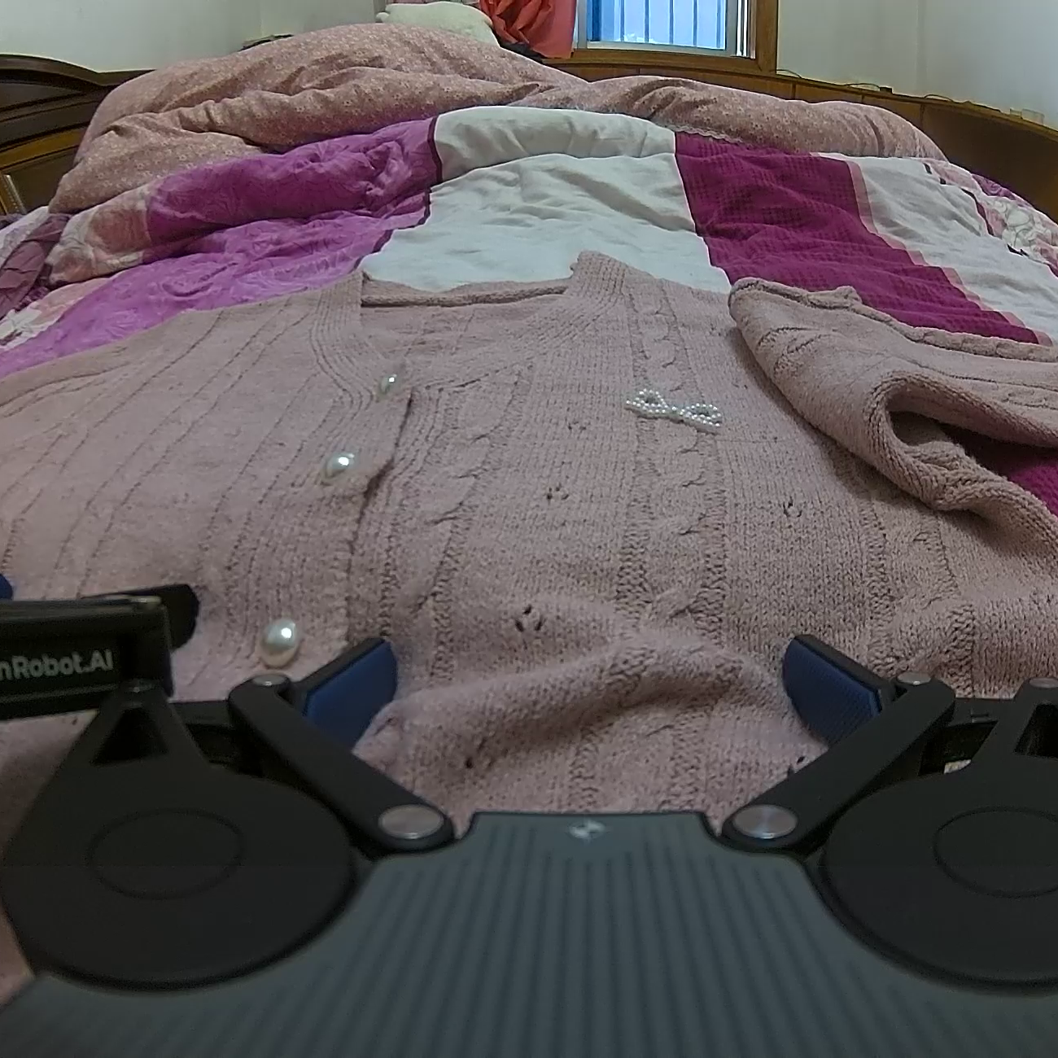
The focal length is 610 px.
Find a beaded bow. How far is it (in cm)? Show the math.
Pixel: (675, 411)
Edges: (627, 399), (722, 420)
Span in pixels = sqrt((722 - 627)^2 + (420 - 399)^2) = 97 px
Physical span: about 3.8 cm
Distance = focal length * physical span / span in pixels = 610 * 3.8 / 97 = 23.9 cm
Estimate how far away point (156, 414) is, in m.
0.245
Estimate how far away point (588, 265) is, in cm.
34.8
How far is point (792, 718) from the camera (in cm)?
12.8
